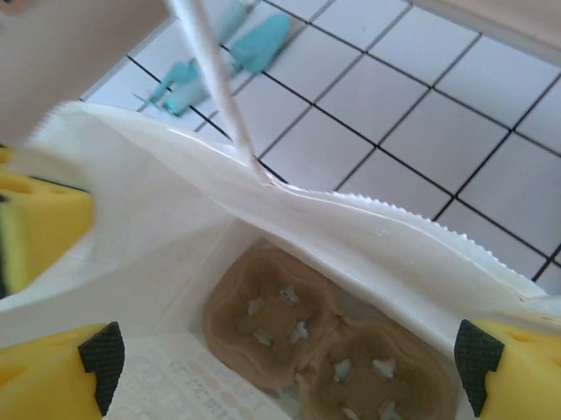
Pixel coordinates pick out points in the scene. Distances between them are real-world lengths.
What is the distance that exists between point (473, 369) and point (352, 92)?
395 millimetres

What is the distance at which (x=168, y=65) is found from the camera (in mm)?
514

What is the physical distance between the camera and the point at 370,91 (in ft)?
1.39

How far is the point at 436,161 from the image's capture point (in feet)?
1.23

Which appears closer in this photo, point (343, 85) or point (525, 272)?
point (525, 272)

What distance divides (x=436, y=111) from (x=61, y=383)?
1.388 feet

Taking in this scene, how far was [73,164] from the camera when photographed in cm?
13.2

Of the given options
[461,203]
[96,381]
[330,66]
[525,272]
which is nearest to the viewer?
[96,381]

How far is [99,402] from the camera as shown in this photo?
84mm

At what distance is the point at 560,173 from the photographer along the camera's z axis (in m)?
0.34

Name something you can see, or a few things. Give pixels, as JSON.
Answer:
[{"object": "brown pulp carrier", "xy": [324, 350]}, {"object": "bag handle", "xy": [215, 79]}]

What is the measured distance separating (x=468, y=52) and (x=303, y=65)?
0.20 m

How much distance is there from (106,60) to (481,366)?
25.08 inches

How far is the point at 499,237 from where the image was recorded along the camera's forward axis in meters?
0.33

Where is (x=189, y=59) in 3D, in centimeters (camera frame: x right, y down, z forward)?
(-13.3, -22.8, 50.8)

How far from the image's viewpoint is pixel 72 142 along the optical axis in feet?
0.42

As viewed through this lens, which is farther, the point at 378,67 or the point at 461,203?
the point at 378,67

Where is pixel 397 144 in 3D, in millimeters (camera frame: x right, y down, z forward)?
(133, -78, 391)
